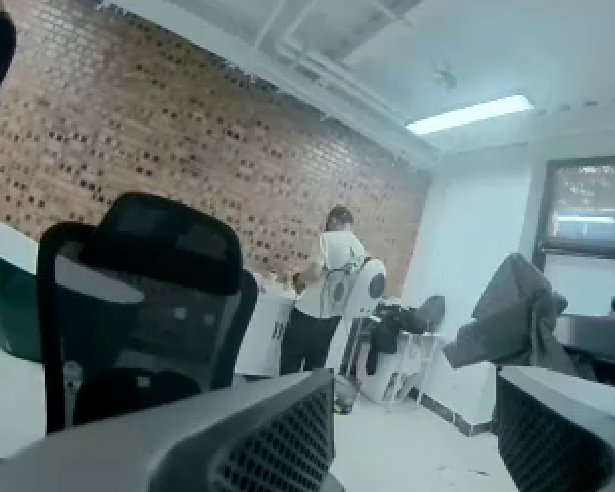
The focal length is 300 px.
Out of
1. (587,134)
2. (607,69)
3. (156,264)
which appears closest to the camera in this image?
(156,264)

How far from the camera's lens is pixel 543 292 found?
0.15 meters

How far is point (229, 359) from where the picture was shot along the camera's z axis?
82.6 cm

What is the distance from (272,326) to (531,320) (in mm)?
2426

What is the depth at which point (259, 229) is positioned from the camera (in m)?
2.78

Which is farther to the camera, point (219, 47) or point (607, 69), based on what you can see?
point (219, 47)

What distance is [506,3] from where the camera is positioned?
48.81 inches

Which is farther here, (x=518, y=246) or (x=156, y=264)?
(x=518, y=246)

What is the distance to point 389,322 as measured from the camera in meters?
2.56

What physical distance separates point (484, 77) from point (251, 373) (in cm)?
304.9

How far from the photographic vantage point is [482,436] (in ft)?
7.04

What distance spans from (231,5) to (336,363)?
3253 mm

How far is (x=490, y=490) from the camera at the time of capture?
140.9 cm

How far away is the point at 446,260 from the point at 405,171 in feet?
3.77

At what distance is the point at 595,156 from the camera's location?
1.86 metres

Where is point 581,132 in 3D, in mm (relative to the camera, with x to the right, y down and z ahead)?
(2300, -1011, 1819)

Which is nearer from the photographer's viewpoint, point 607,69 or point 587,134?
point 607,69

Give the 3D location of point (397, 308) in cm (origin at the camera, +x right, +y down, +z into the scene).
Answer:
(77.5, 57.3, 263.0)

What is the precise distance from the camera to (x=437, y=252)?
3.08 metres

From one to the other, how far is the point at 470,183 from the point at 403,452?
2639 mm

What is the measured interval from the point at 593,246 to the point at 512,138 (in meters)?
1.32

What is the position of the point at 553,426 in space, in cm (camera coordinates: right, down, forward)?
(5.4, 4.5, 5.1)

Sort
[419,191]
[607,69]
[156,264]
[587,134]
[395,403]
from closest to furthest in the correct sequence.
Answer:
[156,264], [607,69], [587,134], [395,403], [419,191]
